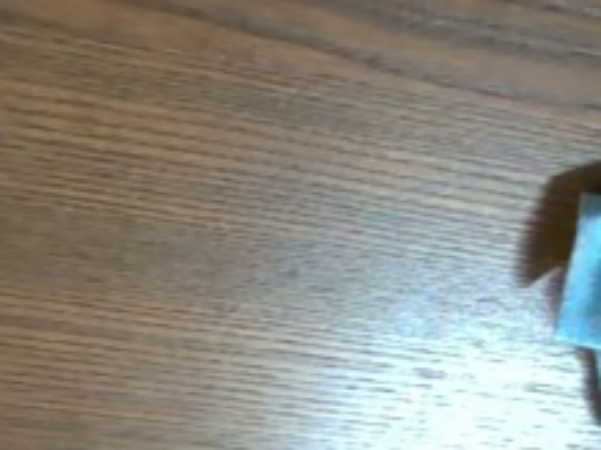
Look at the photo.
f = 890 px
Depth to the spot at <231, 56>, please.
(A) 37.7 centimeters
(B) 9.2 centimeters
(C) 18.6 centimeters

(C) 18.6 centimeters

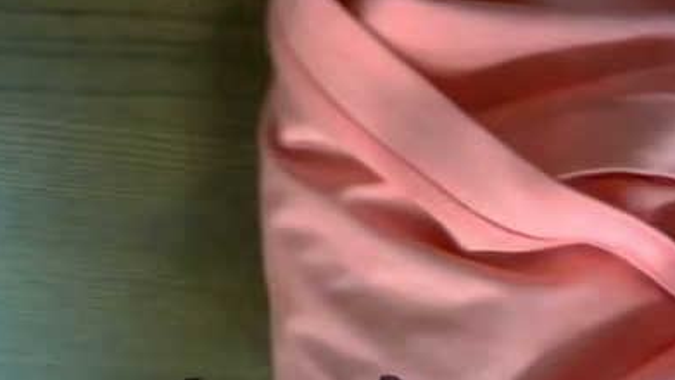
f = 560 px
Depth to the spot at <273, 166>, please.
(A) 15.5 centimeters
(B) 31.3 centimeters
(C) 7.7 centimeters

(A) 15.5 centimeters

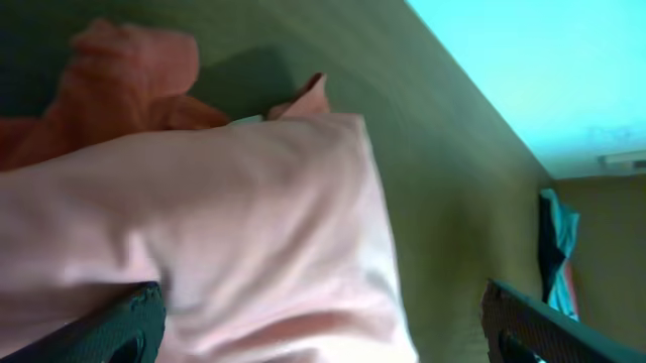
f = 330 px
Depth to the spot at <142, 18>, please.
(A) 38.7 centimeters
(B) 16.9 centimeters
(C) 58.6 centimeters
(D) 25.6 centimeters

(B) 16.9 centimeters

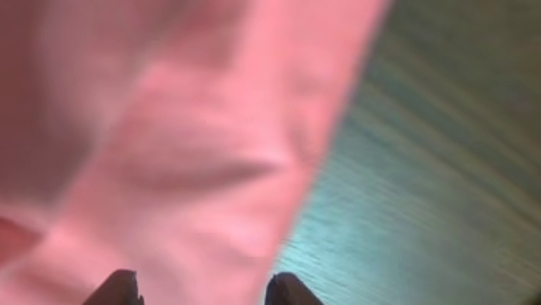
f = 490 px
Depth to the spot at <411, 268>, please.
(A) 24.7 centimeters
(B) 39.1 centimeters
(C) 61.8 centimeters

(A) 24.7 centimeters

